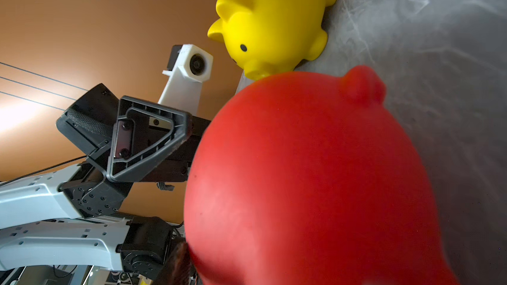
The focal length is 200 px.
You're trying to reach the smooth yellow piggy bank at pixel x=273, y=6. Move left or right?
For the smooth yellow piggy bank at pixel x=273, y=6, it's right.
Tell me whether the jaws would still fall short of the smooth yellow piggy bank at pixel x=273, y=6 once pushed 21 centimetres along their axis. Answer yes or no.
No.
